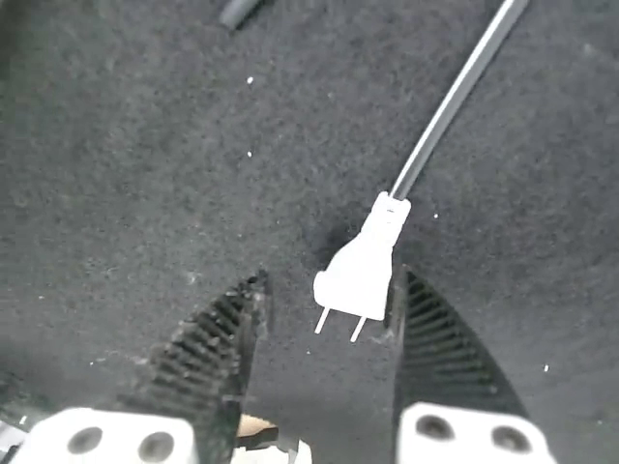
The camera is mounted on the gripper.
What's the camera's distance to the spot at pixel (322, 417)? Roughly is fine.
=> Its depth is about 18 cm.
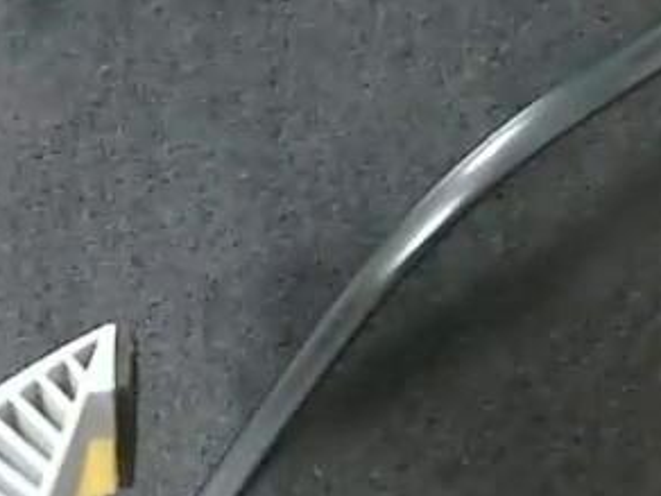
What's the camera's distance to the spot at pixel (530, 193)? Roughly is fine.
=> Its depth is about 15 cm.
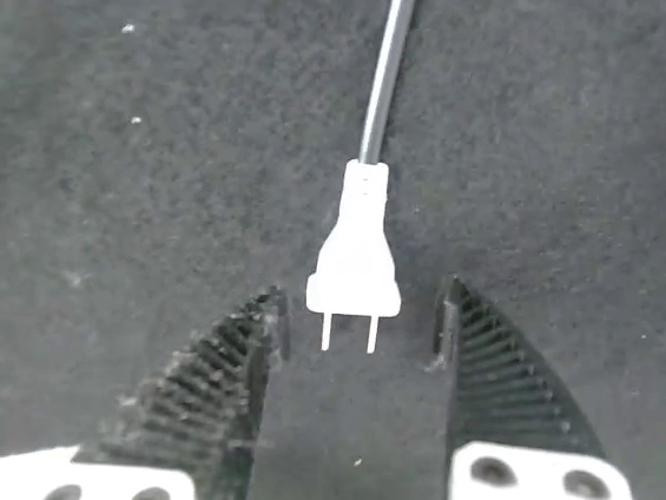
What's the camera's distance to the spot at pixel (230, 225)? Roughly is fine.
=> Its depth is about 14 cm.
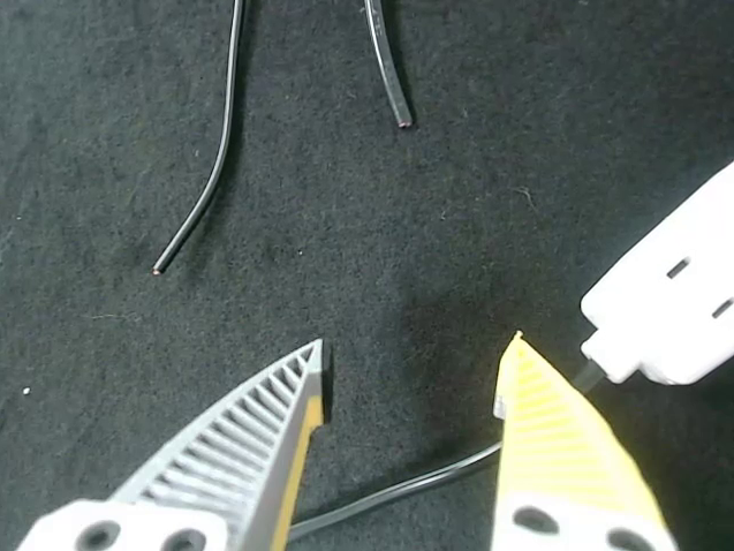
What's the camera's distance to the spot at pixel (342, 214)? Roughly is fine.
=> Its depth is about 16 cm.
